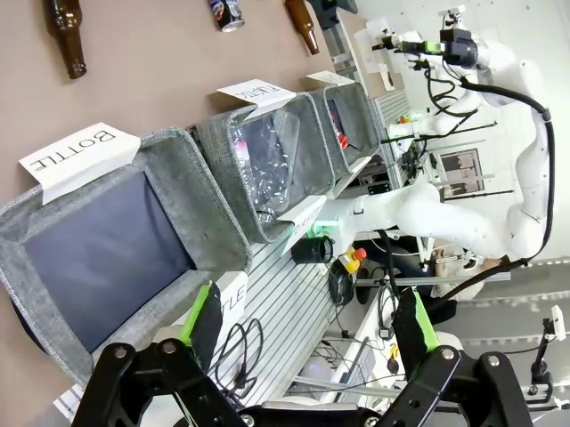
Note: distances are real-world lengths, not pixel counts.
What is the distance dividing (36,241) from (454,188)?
7.784 ft

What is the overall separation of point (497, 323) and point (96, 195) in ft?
10.03

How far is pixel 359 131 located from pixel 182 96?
0.62 m

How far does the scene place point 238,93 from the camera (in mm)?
545

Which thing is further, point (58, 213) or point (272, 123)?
point (272, 123)

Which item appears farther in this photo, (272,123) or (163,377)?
(272,123)

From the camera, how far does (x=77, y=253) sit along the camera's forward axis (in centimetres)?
34.7

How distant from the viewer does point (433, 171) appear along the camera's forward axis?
7.088 feet

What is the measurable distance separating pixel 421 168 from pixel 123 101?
6.859 feet

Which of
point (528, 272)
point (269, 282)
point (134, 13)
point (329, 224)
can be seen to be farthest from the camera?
point (528, 272)

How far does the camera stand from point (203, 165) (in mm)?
416

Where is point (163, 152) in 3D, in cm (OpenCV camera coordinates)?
(-17.4, -9.4, 43.4)

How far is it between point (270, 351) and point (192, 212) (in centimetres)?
51.8

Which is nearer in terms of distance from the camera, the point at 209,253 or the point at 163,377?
the point at 163,377

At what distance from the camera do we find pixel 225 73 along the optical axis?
599mm

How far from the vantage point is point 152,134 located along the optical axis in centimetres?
36.3

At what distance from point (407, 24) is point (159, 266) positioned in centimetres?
282.3

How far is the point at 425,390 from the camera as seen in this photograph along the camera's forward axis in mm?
74

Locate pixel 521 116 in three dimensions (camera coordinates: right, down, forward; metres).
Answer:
(1.983, -0.850, 2.096)

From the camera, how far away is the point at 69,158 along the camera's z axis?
0.981 ft

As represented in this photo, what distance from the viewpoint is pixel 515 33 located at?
72.32 inches

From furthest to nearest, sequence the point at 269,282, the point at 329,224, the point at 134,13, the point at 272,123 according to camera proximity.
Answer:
the point at 329,224 > the point at 269,282 > the point at 272,123 > the point at 134,13

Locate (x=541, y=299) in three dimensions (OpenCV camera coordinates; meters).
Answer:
(2.351, 0.745, 2.228)
